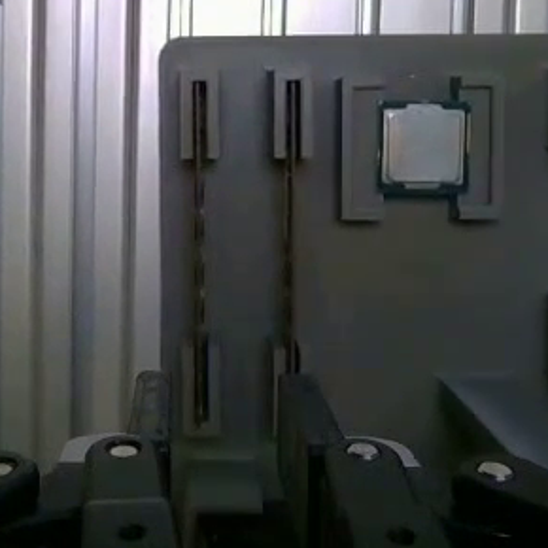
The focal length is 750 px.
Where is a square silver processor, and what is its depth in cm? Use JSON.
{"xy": [422, 133], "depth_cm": 29.3}
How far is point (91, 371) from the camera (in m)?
0.319
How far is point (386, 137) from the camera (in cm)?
29.3
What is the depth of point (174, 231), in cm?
30.9
